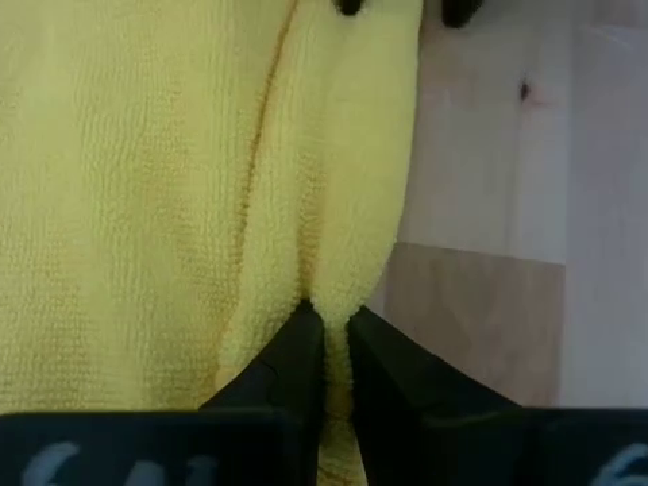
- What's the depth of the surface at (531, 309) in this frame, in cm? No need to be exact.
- 10 cm
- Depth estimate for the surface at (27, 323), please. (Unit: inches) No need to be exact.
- 4 in
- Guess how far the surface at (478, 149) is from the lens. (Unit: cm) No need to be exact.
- 10 cm
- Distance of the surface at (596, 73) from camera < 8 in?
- Yes
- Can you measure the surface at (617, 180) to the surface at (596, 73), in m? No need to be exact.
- 0.03 m
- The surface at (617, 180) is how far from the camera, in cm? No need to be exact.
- 11 cm
